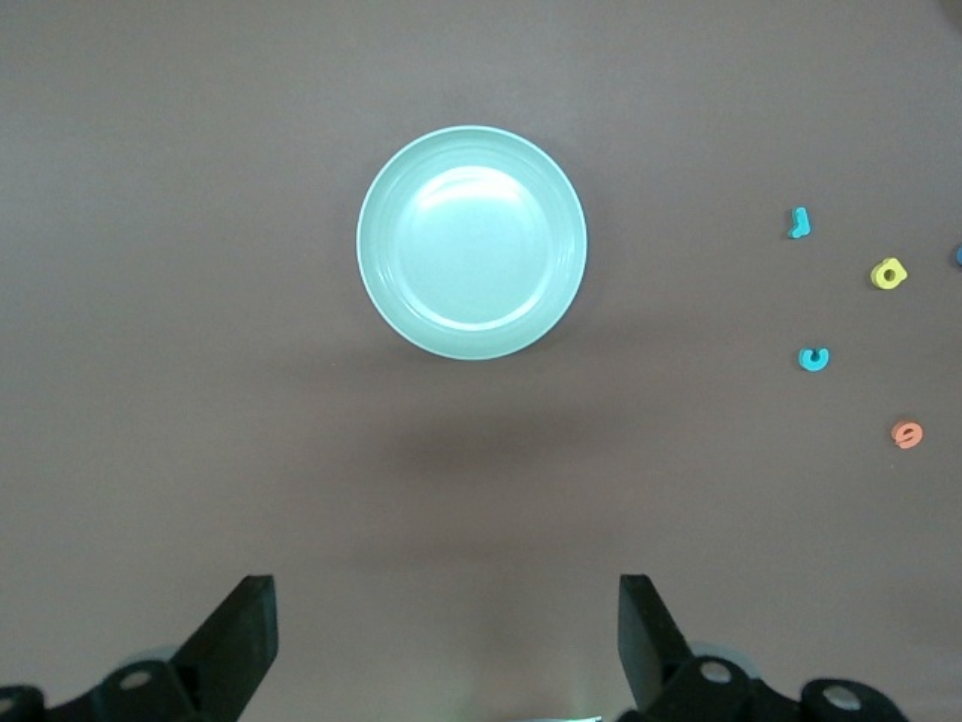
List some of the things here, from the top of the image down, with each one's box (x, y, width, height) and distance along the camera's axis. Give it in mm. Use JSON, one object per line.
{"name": "turquoise plate", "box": [358, 126, 228, 233], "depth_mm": 515}
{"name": "yellow plastic letter", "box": [870, 257, 38, 33], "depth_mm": 530}
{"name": "blue plastic letter", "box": [798, 347, 32, 26], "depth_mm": 546}

